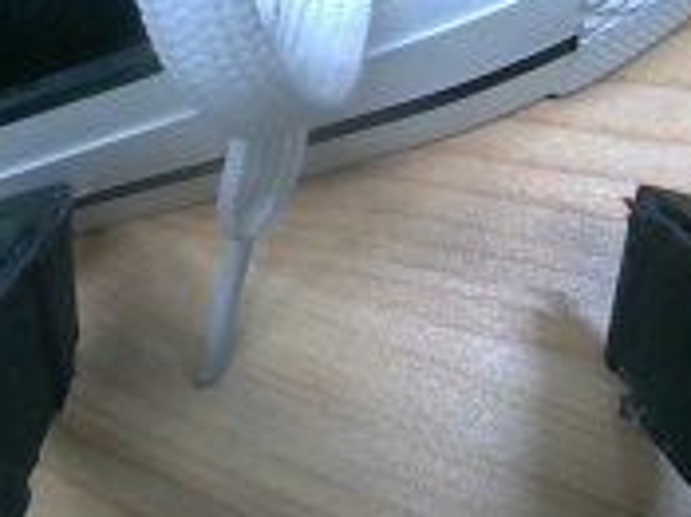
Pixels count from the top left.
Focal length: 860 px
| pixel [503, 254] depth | 117mm |
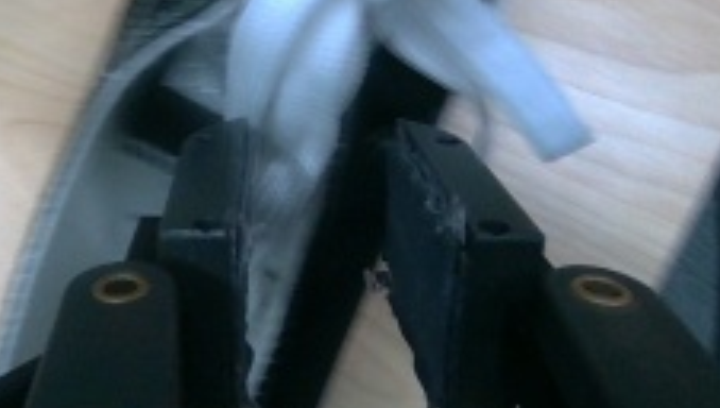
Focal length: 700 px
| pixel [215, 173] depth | 89mm |
